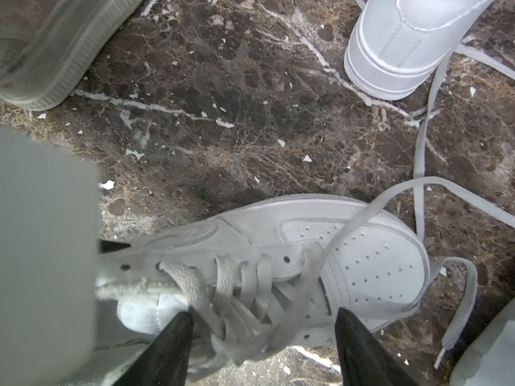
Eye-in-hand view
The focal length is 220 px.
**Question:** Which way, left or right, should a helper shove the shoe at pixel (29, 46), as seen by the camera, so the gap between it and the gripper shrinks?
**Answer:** right

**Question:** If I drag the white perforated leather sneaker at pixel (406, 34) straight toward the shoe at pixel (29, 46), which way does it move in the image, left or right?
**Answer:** left

